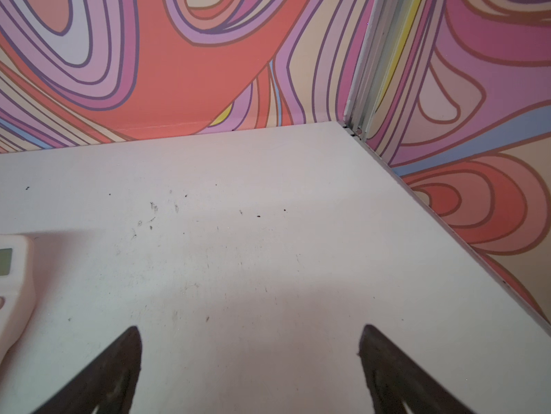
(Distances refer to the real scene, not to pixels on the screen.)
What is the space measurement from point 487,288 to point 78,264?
35.5 centimetres

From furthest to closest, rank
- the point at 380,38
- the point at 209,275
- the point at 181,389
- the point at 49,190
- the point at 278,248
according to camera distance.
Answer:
1. the point at 380,38
2. the point at 49,190
3. the point at 278,248
4. the point at 209,275
5. the point at 181,389

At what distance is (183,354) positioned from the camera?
155 millimetres

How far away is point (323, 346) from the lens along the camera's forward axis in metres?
0.170

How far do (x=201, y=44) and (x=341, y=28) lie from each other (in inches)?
8.45

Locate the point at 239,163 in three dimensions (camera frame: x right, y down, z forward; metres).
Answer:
(-0.052, -0.056, 0.319)

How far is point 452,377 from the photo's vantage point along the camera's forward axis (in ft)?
0.549

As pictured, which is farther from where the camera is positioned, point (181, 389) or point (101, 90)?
point (101, 90)

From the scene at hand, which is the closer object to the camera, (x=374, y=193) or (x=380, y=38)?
(x=374, y=193)

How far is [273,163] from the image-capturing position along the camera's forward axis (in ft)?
1.064

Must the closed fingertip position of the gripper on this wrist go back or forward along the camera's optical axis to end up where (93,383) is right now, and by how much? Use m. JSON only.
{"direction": "back", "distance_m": 0.033}

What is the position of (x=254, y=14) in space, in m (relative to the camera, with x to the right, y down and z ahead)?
(-0.031, -0.255, 0.326)

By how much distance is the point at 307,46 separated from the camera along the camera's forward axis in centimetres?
37.0

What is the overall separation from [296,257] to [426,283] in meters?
0.110

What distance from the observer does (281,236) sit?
9.30 inches

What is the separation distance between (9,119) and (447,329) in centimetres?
58.8

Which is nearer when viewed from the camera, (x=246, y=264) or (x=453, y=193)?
(x=246, y=264)

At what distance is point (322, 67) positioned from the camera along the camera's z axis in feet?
1.295

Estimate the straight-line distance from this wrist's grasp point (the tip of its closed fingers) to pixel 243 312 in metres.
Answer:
0.092

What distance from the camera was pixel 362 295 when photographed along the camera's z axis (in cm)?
20.1

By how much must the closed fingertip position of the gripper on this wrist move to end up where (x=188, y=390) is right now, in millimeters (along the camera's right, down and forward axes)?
(-43, 60, 49)

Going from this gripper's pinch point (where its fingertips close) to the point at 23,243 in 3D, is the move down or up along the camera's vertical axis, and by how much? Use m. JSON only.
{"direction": "up", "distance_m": 0.024}

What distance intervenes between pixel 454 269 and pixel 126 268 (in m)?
0.293

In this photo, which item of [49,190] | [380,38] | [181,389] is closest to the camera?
[181,389]

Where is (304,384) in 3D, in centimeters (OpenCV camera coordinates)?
(1.7, 10.8, 15.3)

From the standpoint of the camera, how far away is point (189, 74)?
344 millimetres

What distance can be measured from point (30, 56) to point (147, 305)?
369mm
